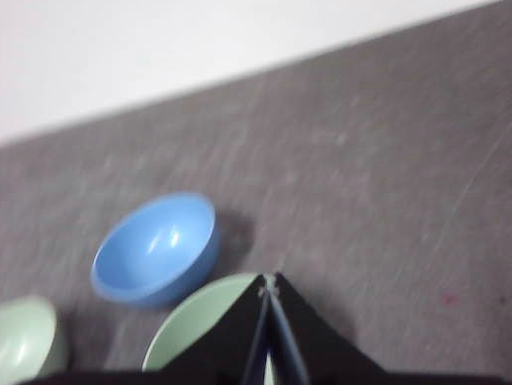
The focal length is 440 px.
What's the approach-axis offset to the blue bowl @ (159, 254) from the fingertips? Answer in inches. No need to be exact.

13 inches

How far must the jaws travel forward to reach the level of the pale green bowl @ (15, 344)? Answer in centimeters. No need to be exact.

27 centimeters

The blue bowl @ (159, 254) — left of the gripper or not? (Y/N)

Y

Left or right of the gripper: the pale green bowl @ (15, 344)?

left

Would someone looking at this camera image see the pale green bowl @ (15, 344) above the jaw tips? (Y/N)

N

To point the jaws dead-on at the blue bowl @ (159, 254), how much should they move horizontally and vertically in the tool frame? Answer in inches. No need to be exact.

left by 5 inches; down by 7 inches

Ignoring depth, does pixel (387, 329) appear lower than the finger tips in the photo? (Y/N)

Y

